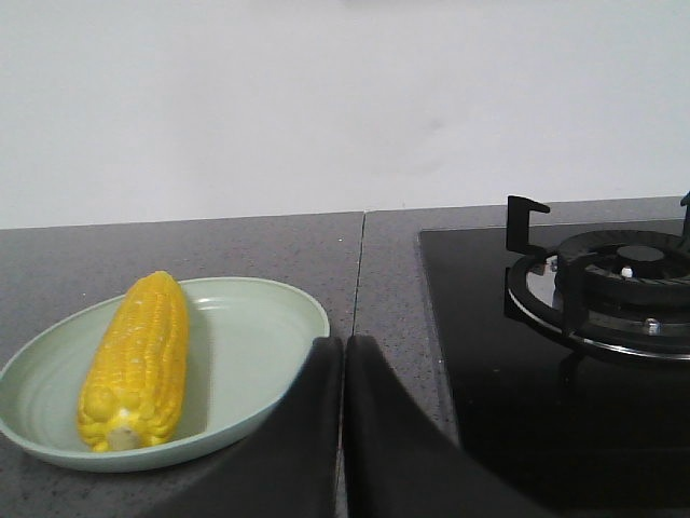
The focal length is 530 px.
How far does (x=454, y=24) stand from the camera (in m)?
0.587

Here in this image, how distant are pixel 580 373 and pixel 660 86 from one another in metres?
0.420

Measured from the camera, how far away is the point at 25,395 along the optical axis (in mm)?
313

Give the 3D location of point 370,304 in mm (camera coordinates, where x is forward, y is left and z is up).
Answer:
(423, -15, -48)

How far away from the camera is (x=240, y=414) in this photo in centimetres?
29.0

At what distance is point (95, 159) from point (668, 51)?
66.8cm

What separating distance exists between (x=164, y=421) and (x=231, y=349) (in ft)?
0.327

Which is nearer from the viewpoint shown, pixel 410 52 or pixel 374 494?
pixel 374 494

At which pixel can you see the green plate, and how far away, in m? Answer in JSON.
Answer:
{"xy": [260, 334], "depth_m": 0.374}

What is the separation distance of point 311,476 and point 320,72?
0.592 metres

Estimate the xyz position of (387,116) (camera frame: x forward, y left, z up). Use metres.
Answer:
(0.625, -0.042, 0.150)

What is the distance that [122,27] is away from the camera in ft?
2.008

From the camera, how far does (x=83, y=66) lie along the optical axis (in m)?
0.630

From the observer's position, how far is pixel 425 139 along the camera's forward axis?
24.81 inches

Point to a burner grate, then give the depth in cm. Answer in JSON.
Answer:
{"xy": [604, 286], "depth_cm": 35.2}

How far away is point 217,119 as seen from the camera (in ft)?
2.094

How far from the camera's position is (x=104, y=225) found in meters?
0.665

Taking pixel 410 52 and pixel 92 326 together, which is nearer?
pixel 92 326

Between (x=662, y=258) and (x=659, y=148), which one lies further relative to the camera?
(x=659, y=148)
